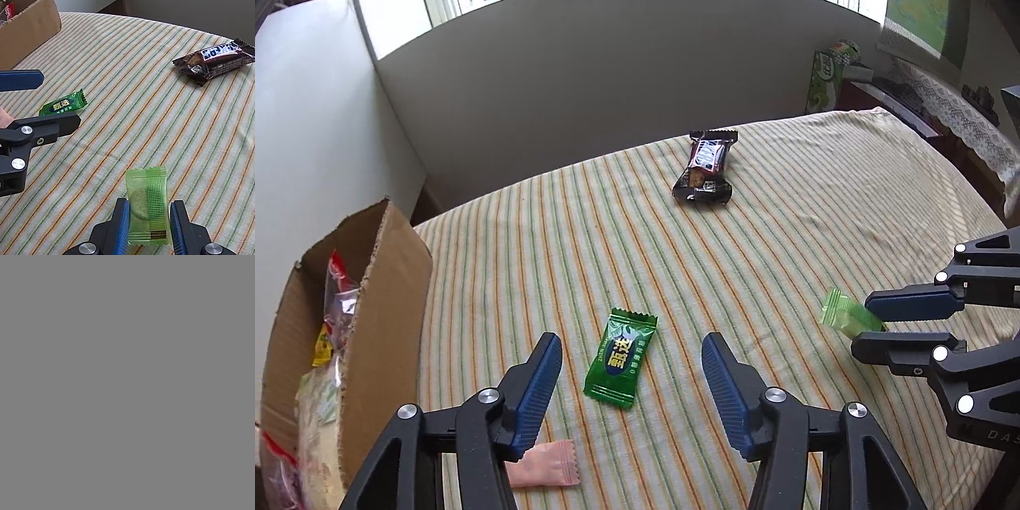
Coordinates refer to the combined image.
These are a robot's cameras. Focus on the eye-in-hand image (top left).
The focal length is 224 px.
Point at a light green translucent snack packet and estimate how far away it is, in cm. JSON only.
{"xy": [149, 206], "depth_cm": 12.3}
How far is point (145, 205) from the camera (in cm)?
12.3
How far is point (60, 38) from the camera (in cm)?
26.7
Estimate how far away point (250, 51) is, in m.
0.19
